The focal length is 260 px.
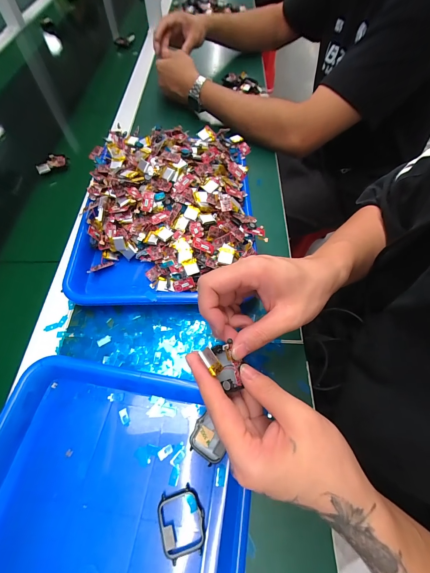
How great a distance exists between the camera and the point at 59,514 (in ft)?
0.78

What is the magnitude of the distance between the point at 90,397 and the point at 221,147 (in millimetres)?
413

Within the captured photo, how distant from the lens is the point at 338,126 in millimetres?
457

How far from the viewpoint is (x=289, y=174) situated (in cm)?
77.0

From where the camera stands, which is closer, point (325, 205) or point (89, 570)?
point (89, 570)

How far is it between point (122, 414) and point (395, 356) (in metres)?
0.30

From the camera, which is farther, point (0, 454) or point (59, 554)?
point (0, 454)

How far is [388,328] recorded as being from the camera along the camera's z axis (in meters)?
0.29

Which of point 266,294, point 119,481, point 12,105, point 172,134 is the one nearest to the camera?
point 266,294

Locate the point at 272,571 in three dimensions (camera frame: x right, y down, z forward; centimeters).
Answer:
(5.0, 24.7, 22.5)

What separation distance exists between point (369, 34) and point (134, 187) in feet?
1.47

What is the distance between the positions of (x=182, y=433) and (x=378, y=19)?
2.179 ft

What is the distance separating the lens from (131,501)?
24.4 cm

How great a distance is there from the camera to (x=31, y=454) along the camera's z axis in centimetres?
25.8

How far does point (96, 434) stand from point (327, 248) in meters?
0.31

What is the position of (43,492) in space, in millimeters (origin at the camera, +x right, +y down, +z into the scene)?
(-162, 195, 246)

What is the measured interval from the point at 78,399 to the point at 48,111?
49.80 inches

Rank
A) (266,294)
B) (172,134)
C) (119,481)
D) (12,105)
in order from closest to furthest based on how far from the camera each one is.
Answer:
(266,294), (119,481), (172,134), (12,105)

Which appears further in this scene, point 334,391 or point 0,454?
point 334,391

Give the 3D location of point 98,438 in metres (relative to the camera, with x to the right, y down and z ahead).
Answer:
(-0.121, 0.157, 0.268)

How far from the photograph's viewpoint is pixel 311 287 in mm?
218

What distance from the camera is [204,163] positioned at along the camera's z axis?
1.264ft

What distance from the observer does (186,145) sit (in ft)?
1.33
